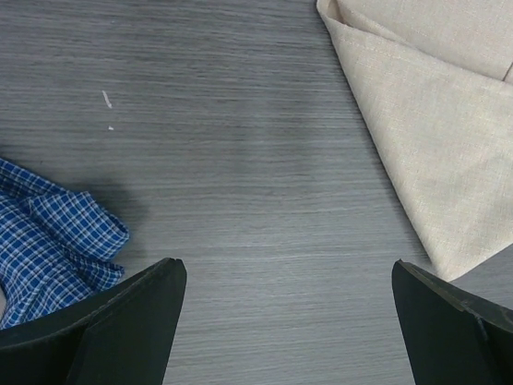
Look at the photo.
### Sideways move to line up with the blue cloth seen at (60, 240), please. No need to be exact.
0.14 m left, more or less.

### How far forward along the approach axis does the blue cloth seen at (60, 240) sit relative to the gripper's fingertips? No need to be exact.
Approx. 0.05 m.

